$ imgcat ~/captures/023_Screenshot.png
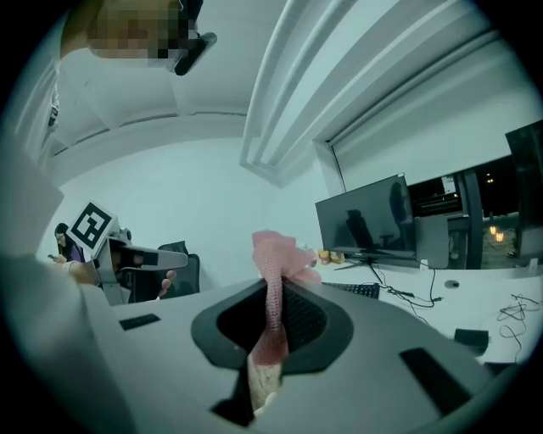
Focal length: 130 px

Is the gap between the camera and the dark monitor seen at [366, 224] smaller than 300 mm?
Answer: no
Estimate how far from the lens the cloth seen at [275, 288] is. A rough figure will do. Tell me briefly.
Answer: Looks like 88 mm.
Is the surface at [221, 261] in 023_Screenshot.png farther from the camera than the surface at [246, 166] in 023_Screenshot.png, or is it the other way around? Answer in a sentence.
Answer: The surface at [246, 166] in 023_Screenshot.png sits farther back.
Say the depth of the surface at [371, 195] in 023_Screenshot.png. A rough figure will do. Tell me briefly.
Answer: Close to 534 mm.
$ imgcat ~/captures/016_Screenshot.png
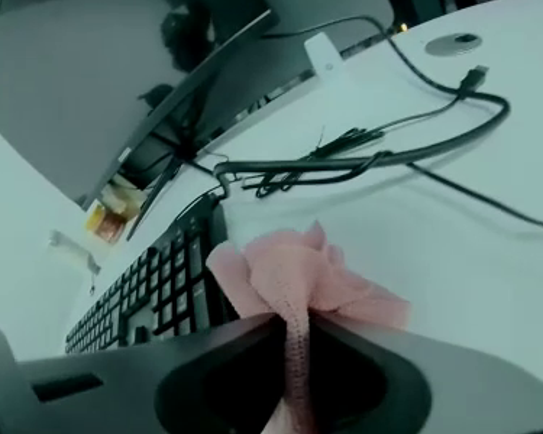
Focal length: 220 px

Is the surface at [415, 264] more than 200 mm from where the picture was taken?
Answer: no
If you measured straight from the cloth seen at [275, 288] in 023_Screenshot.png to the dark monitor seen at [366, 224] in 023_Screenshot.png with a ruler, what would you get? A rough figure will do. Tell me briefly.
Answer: Looks like 679 mm.
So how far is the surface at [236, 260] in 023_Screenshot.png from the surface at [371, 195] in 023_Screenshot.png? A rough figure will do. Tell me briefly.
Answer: About 1491 mm apart.
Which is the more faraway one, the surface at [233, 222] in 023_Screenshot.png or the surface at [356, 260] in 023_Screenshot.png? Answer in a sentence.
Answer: That's the surface at [233, 222] in 023_Screenshot.png.
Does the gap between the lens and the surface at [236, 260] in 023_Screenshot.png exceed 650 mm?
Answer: yes
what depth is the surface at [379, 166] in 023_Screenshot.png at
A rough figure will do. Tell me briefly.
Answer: Maybe 748 mm.
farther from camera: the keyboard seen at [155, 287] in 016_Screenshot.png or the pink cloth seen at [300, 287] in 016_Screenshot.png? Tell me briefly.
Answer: Looks like the keyboard.
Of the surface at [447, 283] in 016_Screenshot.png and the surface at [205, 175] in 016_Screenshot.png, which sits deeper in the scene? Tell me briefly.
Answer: The surface at [205, 175] in 016_Screenshot.png, I'd say.
